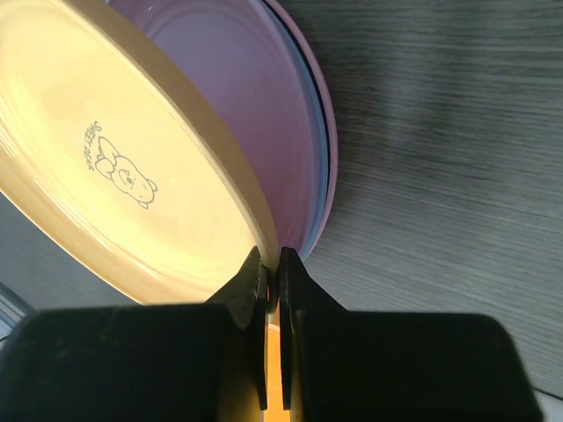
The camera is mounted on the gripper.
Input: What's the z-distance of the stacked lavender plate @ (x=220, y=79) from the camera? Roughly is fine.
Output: Depth: 8 inches.
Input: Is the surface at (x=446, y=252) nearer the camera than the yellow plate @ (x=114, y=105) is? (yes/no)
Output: No.
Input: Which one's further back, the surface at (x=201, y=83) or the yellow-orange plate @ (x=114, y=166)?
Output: Farther: the surface at (x=201, y=83)
